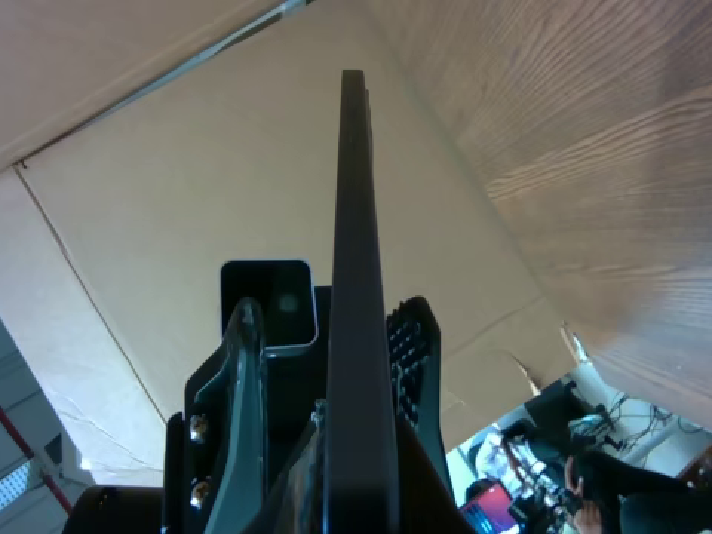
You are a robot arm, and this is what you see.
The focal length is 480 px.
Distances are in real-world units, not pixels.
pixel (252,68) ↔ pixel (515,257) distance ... 0.57 m.
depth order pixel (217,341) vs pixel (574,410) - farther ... Pixel (574,410).
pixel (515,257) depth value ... 0.87 m.
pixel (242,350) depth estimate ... 0.15 m.
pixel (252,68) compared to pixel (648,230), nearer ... Pixel (648,230).
